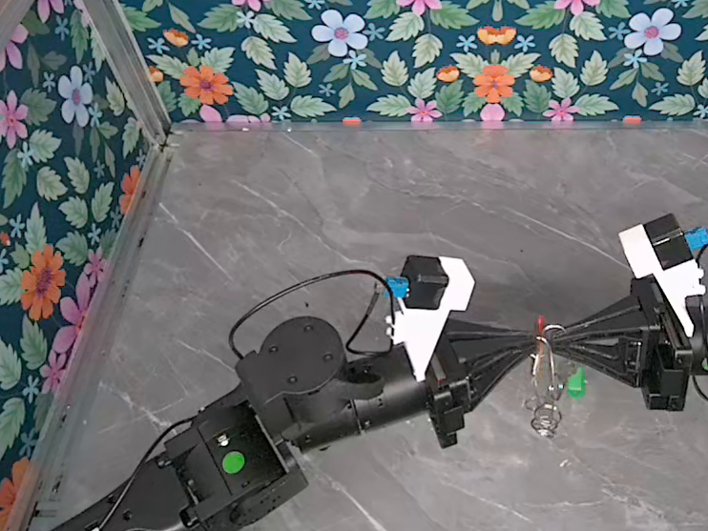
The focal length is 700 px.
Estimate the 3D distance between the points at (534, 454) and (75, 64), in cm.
85.5
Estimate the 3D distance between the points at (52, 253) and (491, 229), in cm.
63.4
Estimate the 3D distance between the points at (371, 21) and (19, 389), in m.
0.707
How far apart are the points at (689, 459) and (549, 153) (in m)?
0.534
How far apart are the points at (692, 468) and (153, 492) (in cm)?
64.7
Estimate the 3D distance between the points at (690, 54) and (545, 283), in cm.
46.7
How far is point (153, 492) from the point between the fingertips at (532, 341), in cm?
30.2
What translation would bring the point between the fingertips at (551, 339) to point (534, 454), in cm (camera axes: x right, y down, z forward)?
1.8, 20.7, 29.4
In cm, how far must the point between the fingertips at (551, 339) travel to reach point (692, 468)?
41.6
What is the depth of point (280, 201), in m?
1.129
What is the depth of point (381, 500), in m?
0.845
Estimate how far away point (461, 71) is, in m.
1.176
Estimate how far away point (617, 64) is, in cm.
117.3
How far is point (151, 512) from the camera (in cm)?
47.1
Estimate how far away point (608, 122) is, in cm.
125.7
